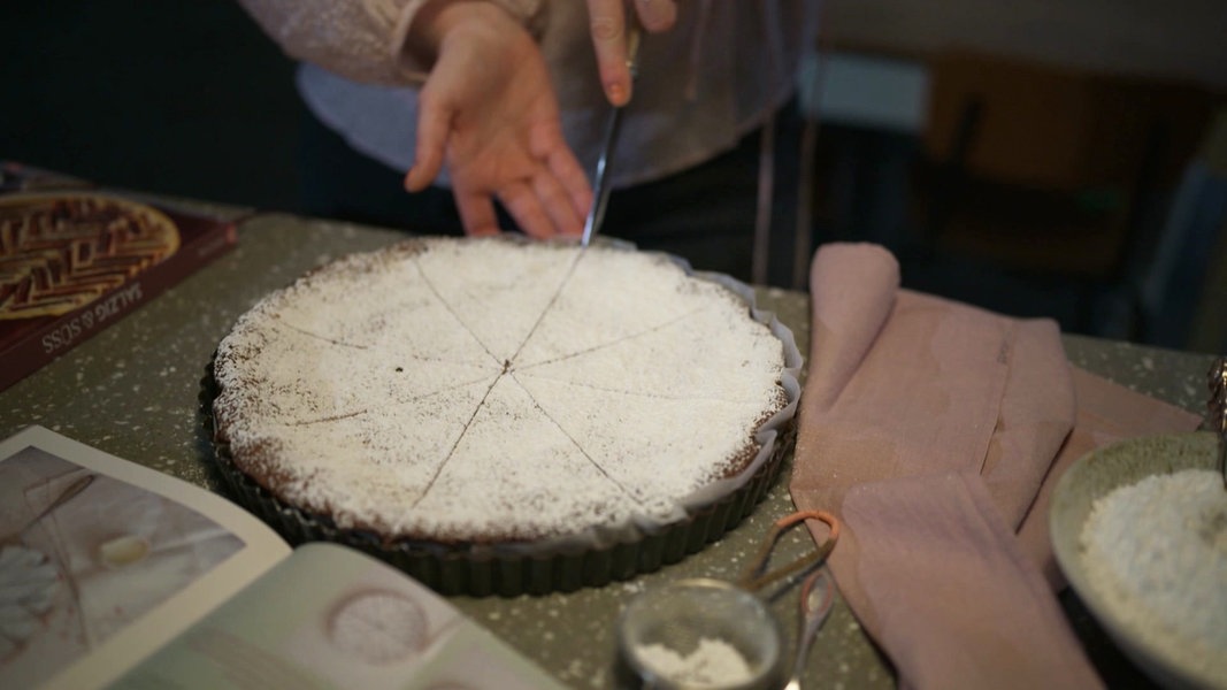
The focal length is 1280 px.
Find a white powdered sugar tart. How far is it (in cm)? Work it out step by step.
Location: (506, 399)
Edges: (216, 404), (795, 399)
Size in pixels = sqrt((795 - 216)^2 + (404 - 399)^2) = 579 px
Actual size ≈ 27.0 cm
Depth = focal length * actual size / size in pixels = 1280 * 27.0 / 579 = 59.7 cm
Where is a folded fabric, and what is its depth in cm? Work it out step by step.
Location: (945, 472)
Edges: (879, 247), (1004, 685)
Size in pixels = sqrt((1004 - 879)^2 + (685 - 247)^2) = 455 px
Actual size ≈ 20.8 cm
Depth = focal length * actual size / size in pixels = 1280 * 20.8 / 455 = 58.5 cm
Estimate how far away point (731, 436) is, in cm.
56.5
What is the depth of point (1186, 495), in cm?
50.8
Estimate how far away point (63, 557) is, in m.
0.506
